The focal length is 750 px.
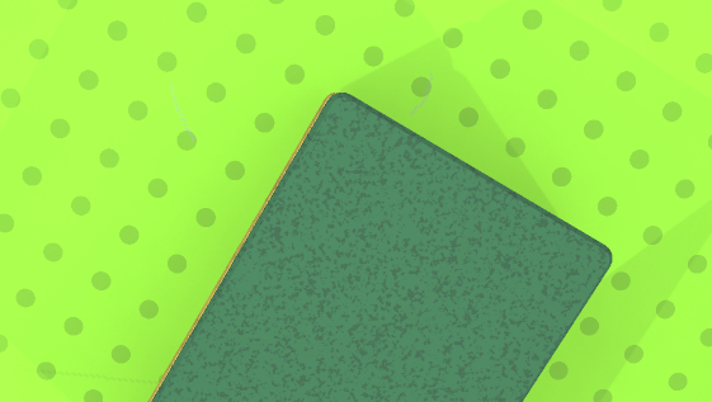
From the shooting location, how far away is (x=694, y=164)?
0.182 metres

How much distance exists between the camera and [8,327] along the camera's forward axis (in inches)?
6.90

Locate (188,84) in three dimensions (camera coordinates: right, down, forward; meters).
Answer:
(-0.039, -0.027, 0.170)

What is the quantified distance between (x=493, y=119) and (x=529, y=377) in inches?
2.30

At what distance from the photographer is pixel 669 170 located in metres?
0.182

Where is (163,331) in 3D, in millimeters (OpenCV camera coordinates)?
(-46, 31, 178)

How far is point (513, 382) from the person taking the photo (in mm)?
159

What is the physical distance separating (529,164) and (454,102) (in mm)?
23

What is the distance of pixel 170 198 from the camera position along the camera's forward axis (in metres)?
0.174

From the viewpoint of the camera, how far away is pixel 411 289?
154 mm

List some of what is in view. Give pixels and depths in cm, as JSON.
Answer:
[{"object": "sponge", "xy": [364, 313], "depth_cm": 15.4}]

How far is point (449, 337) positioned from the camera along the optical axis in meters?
0.156

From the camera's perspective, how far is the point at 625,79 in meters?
0.178

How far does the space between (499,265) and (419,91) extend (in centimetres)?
4.5
